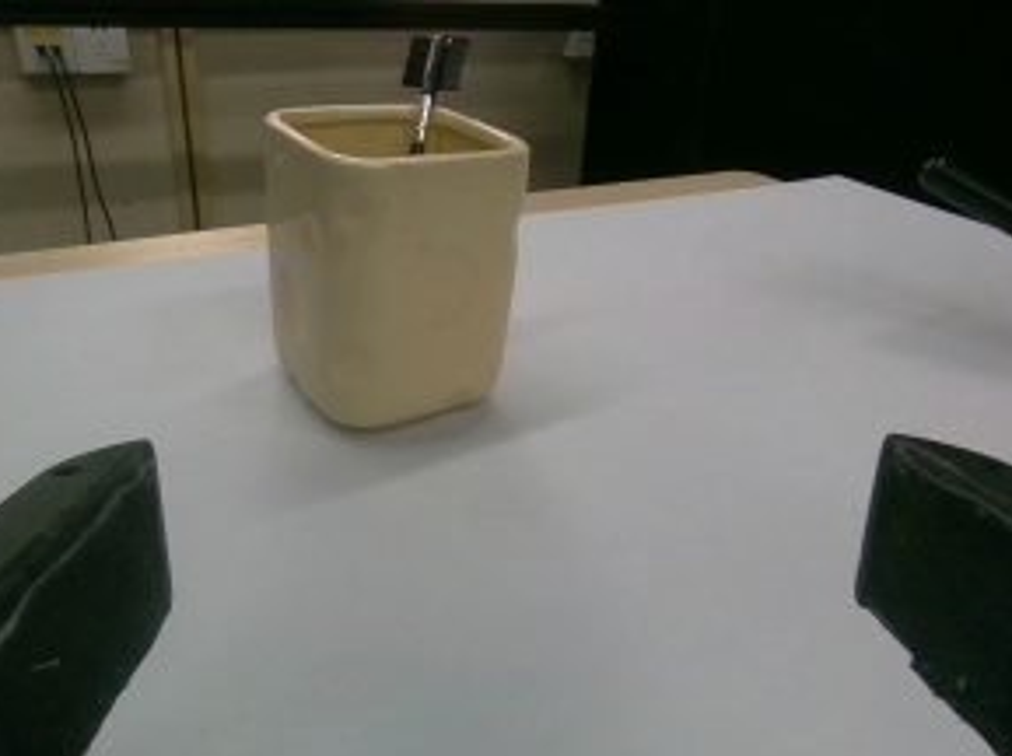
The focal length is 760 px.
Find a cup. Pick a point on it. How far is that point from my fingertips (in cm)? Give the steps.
Where the fingertips would meet: at (503, 470), depth ≈ 11.4 cm
Cup: at (393, 222), depth ≈ 25.4 cm
Ahead = object depth - fingertip depth = 25.4 - 11.4 = 14.0 cm
Right of the fingertips ≈ -2.5 cm
Down from the fingertips ≈ -7.3 cm
Straight-line distance = √(ahead² + right² + down²) = √(14.0² + (-2.5)² + (-7.3)²) = 16.0 cm
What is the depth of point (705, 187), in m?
0.718
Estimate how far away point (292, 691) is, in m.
0.203
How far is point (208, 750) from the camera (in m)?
0.187
